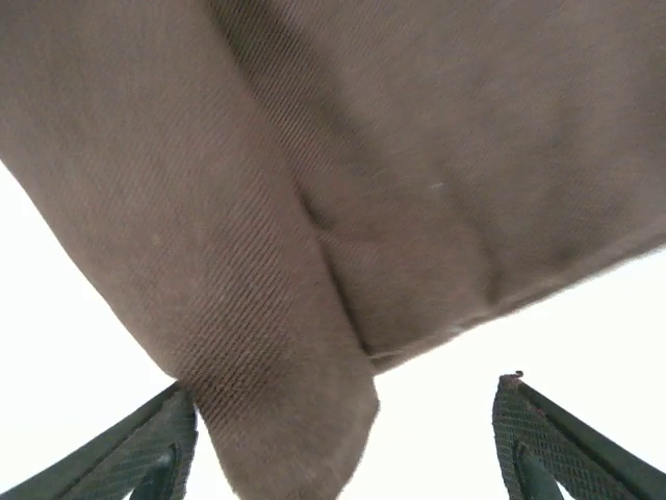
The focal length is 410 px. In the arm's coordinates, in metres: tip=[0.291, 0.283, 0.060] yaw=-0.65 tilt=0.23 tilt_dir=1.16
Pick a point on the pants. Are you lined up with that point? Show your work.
Pants: at (291, 438)
Where the gripper would land: (350, 334)
Error right in the picture ≈ -0.013 m
Error up in the picture ≈ -0.009 m
Picture right, in the arm's axes = (cos(yaw), sin(yaw)) = (cos(-0.65), sin(-0.65)) = (0.796, -0.605)
Picture up, in the arm's axes = (-sin(yaw), cos(yaw)) = (0.605, 0.796)
Move = error right × picture right + error up × picture up = -0.013 × (0.796, -0.605) + (-0.009) × (0.605, 0.796) = (-0.016, 0.001) m
Target = tip + move = (0.291, 0.283) + (-0.016, 0.001) = (0.275, 0.284) m
Distance to move = √((-0.016)² + 0.001²) = 0.016 m
Lined up (within 0.02 m)? 0.016 < 0.02, so yes
